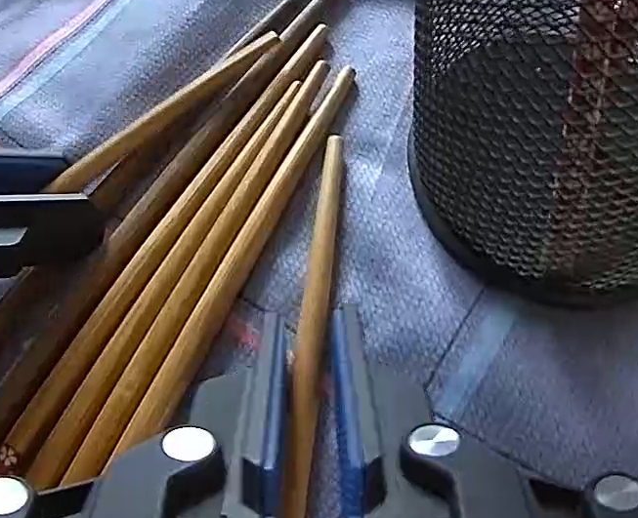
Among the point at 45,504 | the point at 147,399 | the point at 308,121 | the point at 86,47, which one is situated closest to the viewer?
the point at 45,504

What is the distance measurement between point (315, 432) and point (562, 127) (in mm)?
76

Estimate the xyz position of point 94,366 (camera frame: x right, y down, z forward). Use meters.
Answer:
(-0.051, 0.025, 0.129)

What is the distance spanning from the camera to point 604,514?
66mm

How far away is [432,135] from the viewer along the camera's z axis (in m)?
0.119

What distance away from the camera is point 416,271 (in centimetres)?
13.4

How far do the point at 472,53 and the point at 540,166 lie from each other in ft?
0.074

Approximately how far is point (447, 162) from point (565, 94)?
41mm

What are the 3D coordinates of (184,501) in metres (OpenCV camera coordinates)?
(-0.017, 0.033, 0.074)

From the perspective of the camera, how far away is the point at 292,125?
0.155 m

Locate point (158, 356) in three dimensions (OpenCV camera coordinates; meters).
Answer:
(-0.035, 0.022, 0.130)

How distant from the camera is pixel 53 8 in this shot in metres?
0.197

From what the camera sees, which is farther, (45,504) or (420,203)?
(420,203)

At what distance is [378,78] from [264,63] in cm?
3.3

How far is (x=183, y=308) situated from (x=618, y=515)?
10.0 centimetres

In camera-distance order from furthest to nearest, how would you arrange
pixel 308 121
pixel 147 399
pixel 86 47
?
1. pixel 86 47
2. pixel 308 121
3. pixel 147 399

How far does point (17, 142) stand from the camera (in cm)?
16.5

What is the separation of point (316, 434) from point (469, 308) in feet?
0.139

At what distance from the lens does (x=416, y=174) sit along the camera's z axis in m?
0.143

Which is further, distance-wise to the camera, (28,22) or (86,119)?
(28,22)

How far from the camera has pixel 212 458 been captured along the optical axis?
0.079 meters

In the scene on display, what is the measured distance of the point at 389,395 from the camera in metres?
0.097
